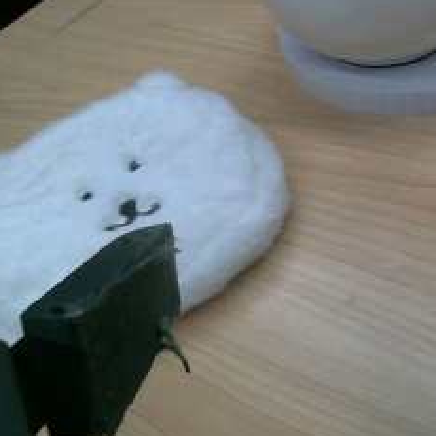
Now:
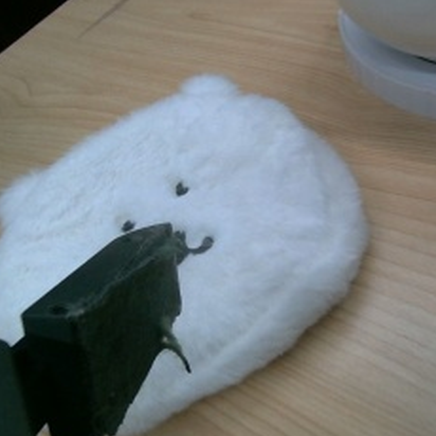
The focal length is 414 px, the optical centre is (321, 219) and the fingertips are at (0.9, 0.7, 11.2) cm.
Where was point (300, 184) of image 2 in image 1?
[232, 159]
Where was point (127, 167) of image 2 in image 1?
[87, 148]
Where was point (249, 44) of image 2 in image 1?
[201, 49]
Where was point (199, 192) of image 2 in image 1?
[149, 167]
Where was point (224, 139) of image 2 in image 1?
[171, 123]
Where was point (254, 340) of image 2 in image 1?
[190, 279]
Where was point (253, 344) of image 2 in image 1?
[188, 283]
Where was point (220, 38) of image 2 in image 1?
[176, 43]
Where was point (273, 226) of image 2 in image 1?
[208, 192]
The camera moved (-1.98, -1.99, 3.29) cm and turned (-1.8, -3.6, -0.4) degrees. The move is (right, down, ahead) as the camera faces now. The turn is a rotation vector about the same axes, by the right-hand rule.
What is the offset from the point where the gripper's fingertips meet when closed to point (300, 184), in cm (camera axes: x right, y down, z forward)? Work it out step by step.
Same point in image 1: (232, 159)
Lens distortion: small
Corrected for the turn = (232, 159) rotated by (1.8, 3.6, 0.4) degrees = (259, 146)
Shift in x = 259 - 300 = -41 px
Pixels from centre = 259 - 321 = -62 px
Depth = (focal length * move right - pixels from centre * move ahead) / shift = (414 * (-1.98) - (-62) * 3.29) / (-41) = (-819.72 - (-203.98)) / (-41) = -615.74 / (-41) = 15.0 cm
Right of the camera = (x - centre x) * depth / focal length = (300 - 321) * 15.0 / 414 = -0.8 cm
Down from the camera = (y - centre y) * depth / focal length = (184 - 219) * 15.0 / 414 = -1.3 cm
Offset = (right, down, depth) - fingertips = (-0.8, -1.3, 15.0) - (0.9, 0.7, 11.2) = (-1.7, -2.0, 3.8) cm
Is that point where the fingertips would close? no
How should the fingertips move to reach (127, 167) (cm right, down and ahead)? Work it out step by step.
Same point in image 1: (87, 148)
Lens distortion: small
Corrected for the turn = (87, 148) rotated by (1.8, 3.6, 0.4) degrees = (119, 136)
Shift in y = 136 - 167 = -31 px
Pixels from centre = 136 - 219 = -83 px
Depth = (focal length * move down - pixels from centre * move ahead) / shift = (414 * (-1.99) - (-83) * 3.29) / (-31) = (-823.86 - (-273.07)) / (-31) = -550.79 / (-31) = 17.8 cm
Right of the camera = (x - centre x) * depth / focal length = (127 - 321) * 17.8 / 414 = -8.3 cm
Down from the camera = (y - centre y) * depth / focal length = (167 - 219) * 17.8 / 414 = -2.2 cm
Offset = (right, down, depth) - fingertips = (-8.3, -2.2, 17.8) - (0.9, 0.7, 11.2) = (-9.2, -2.9, 6.6) cm
Is that point where the fingertips would close? no
